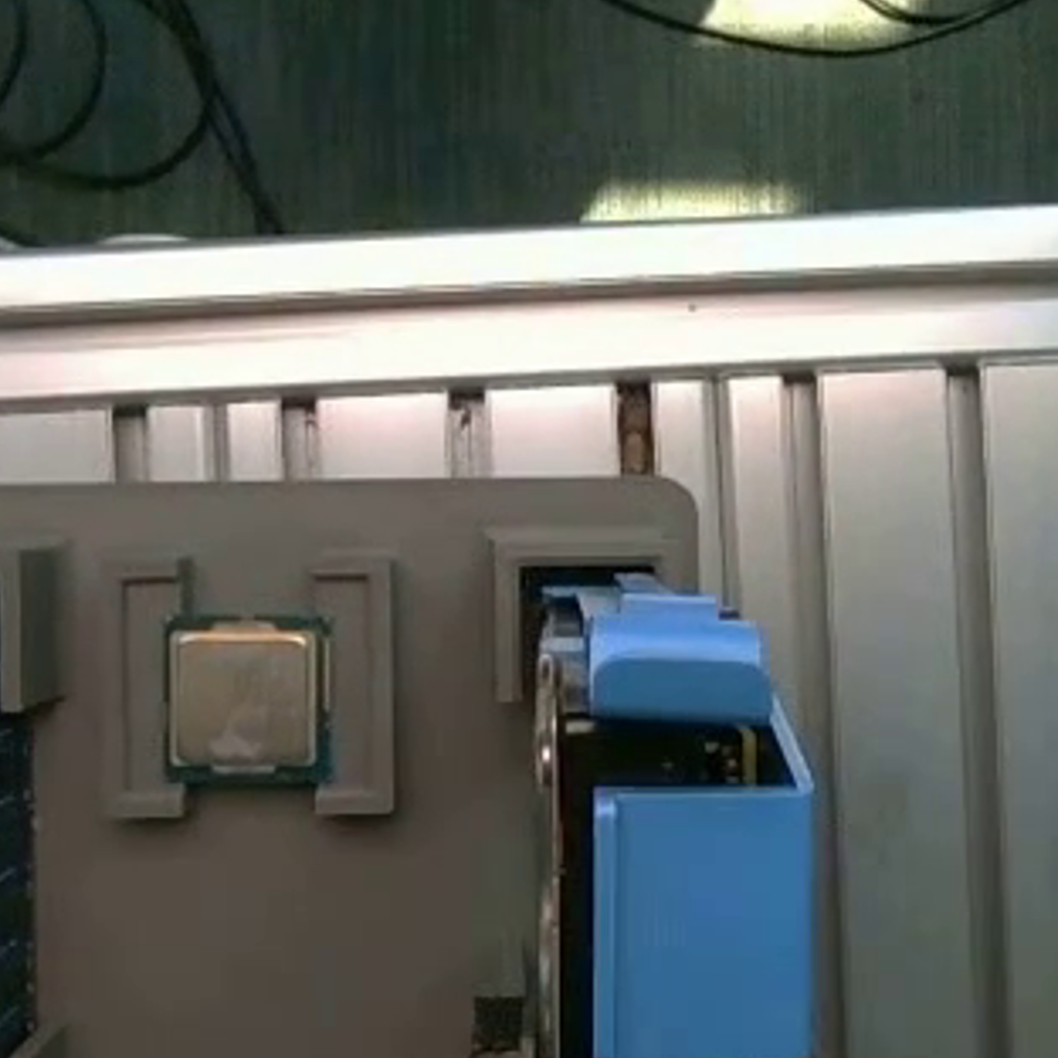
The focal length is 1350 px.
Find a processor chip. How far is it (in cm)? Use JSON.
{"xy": [245, 703], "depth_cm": 29.8}
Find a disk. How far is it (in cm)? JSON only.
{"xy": [683, 856], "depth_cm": 11.0}
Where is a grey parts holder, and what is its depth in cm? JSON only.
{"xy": [415, 957], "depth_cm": 31.2}
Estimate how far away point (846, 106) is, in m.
1.167
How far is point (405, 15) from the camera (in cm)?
114.9
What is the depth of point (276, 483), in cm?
31.3
